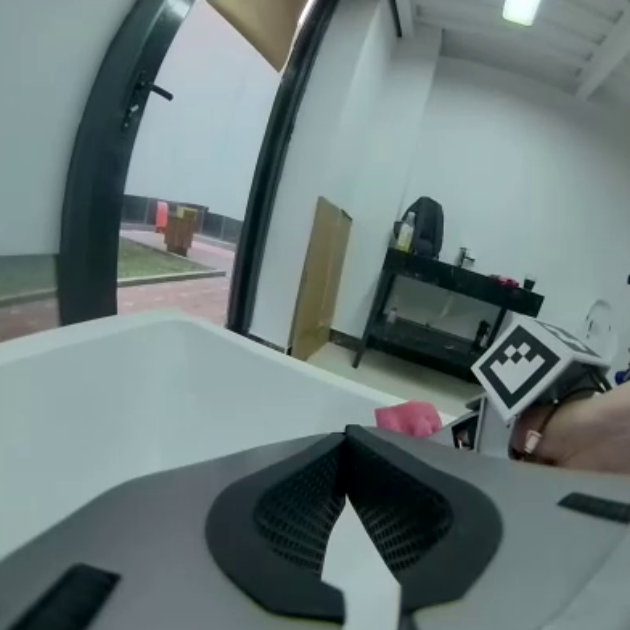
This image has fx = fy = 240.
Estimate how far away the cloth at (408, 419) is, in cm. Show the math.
Real size ≈ 7.5 cm
Opposite edges: (376, 419), (441, 419)
Size in the image = 441 - 376 = 65 px
Depth = focal length · real size / size in the image = 240 · 7.5 / 65 = 27.7 cm
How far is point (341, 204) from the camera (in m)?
1.401
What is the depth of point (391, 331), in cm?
145.2
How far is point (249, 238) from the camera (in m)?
1.188
